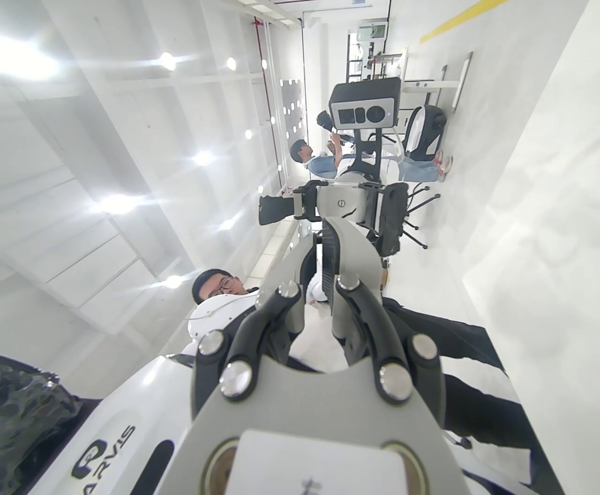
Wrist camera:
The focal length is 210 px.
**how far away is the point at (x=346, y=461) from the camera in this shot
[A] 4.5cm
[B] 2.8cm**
A

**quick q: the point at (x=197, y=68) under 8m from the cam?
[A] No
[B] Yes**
B

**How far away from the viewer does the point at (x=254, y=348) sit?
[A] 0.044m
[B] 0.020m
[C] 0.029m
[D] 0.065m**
D

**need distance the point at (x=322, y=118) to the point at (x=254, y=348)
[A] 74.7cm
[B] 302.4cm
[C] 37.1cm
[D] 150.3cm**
B

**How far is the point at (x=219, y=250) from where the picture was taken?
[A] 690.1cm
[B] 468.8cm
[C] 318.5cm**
B

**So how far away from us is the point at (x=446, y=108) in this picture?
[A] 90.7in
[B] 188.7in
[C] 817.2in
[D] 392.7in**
A

